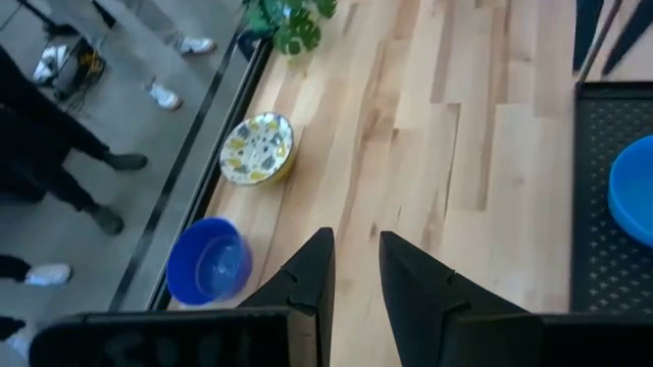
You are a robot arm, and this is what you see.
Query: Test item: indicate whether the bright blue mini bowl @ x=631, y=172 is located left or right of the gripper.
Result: right
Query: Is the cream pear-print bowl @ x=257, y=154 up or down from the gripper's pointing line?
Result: down
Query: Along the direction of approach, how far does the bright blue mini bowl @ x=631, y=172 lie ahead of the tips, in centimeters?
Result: 22.7
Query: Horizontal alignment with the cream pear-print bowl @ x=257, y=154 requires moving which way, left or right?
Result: left
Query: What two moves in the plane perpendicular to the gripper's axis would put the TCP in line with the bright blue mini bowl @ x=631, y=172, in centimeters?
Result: 30.1 right, then 4.7 down
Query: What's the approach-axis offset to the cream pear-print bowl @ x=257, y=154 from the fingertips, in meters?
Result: 0.417
